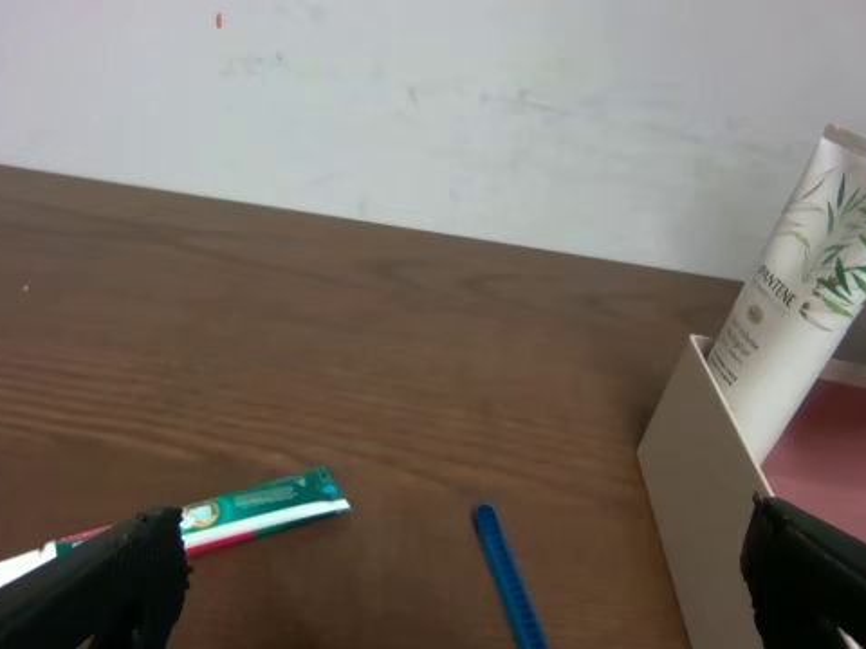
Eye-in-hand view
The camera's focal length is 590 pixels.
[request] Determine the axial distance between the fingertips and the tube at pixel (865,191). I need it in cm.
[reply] About 16.4 centimeters.
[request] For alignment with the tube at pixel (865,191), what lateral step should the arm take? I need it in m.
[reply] About 0.165 meters to the right, I think.
